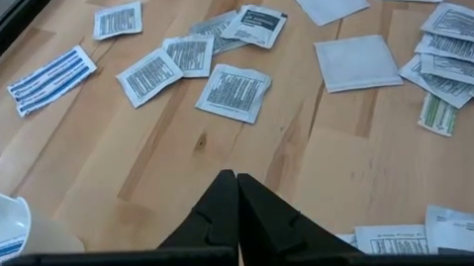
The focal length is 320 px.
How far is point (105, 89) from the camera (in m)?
0.32
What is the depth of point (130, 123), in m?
0.29
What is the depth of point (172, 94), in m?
0.30
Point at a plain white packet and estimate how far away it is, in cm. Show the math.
Location: (358, 67)
Edges: (321, 69), (392, 59)
Size in the image = sqrt((392 - 321)**2 + (69 - 59)**2) = 72 px
Actual size ~ 6.4 cm
Distance = focal length * actual size / size in the image = 320 * 6.4 / 72 = 28.4 cm
